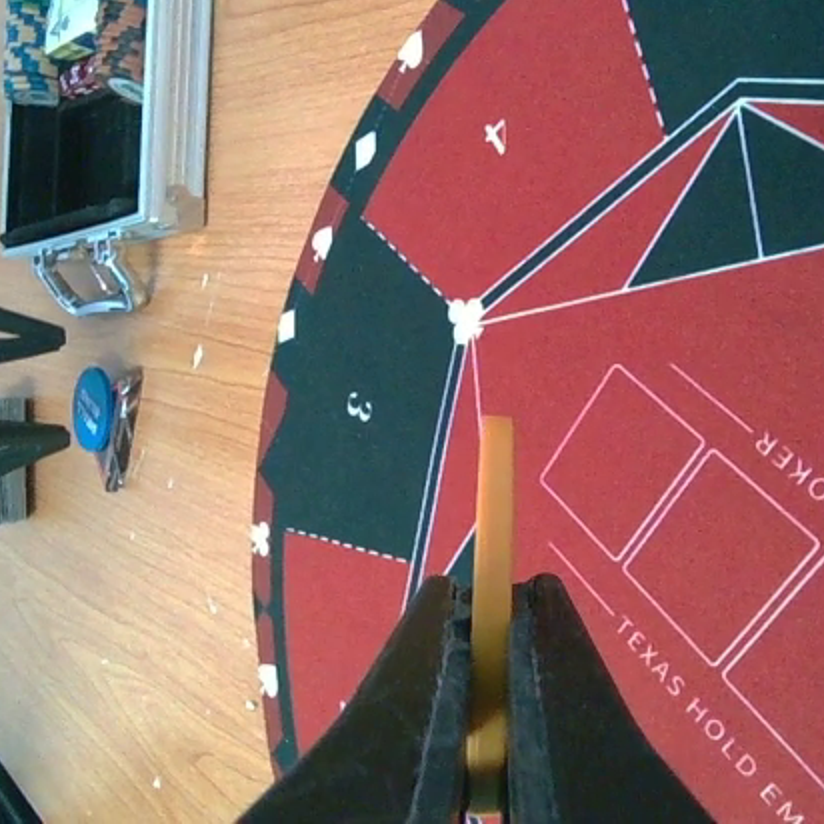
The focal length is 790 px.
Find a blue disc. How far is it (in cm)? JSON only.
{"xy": [93, 399], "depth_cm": 44.1}
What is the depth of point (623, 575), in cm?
22.2
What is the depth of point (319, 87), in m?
0.332
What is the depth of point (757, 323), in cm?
19.8
